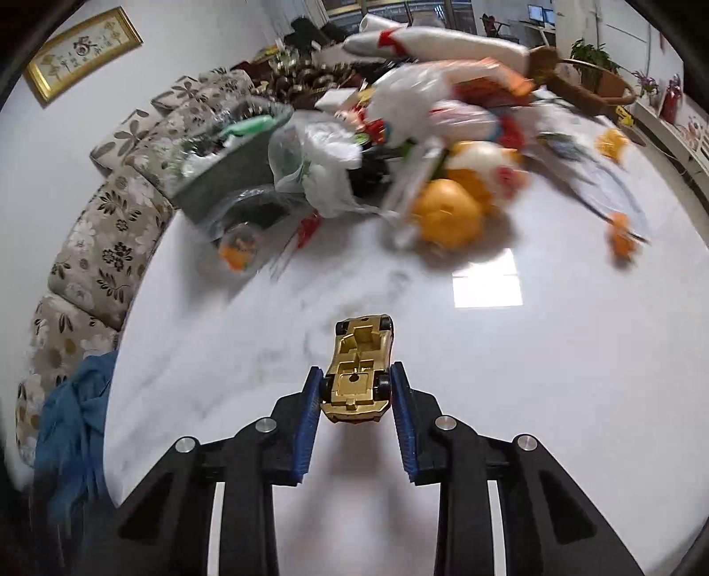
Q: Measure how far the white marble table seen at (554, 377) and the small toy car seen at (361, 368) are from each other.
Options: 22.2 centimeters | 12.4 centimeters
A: 12.4 centimeters
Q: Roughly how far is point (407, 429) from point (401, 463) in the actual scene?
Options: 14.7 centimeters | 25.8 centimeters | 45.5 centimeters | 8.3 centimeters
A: 8.3 centimeters
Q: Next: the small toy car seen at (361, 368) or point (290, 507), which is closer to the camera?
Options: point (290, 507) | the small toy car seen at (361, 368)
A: the small toy car seen at (361, 368)
